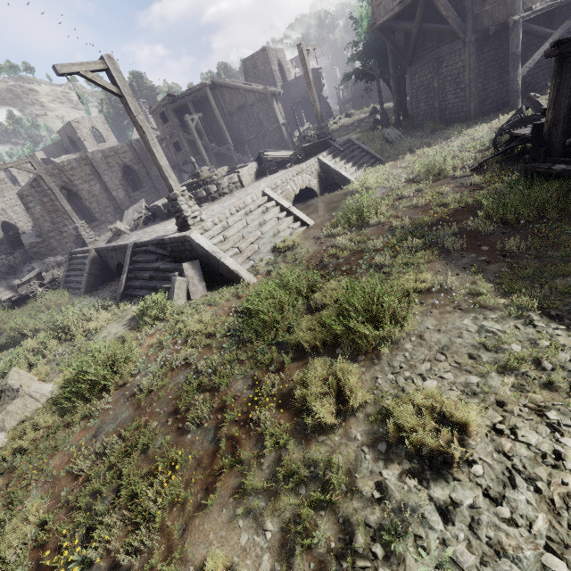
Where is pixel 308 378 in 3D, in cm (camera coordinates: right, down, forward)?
(32, 132, 403)

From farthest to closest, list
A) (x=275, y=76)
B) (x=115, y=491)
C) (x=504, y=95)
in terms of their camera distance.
(x=275, y=76) → (x=504, y=95) → (x=115, y=491)

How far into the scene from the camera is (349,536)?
257 cm

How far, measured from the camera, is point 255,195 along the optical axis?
10.4 meters

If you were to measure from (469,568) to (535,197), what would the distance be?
253 inches

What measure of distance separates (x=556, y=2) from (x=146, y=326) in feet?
71.2

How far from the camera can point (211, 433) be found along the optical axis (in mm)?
4062

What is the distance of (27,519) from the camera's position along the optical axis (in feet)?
12.4

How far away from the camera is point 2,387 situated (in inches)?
257

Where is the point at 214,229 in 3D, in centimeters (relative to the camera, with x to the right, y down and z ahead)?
(-221, -174, 891)

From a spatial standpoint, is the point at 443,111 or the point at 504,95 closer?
the point at 504,95

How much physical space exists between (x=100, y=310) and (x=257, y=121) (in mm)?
26970

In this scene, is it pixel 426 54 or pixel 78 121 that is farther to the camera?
pixel 78 121

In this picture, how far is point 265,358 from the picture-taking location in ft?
15.7

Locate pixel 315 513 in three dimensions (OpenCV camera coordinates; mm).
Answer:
(294, 2244, 2811)

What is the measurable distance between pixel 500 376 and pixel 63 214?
34629 mm

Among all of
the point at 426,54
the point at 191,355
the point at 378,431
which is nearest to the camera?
the point at 378,431

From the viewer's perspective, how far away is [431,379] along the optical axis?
3.59 m

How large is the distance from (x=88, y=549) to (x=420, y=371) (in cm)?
428

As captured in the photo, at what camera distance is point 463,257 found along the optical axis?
553cm

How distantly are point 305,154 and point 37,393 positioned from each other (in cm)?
1416

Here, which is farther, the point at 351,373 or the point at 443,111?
the point at 443,111

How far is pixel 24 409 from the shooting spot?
20.1ft
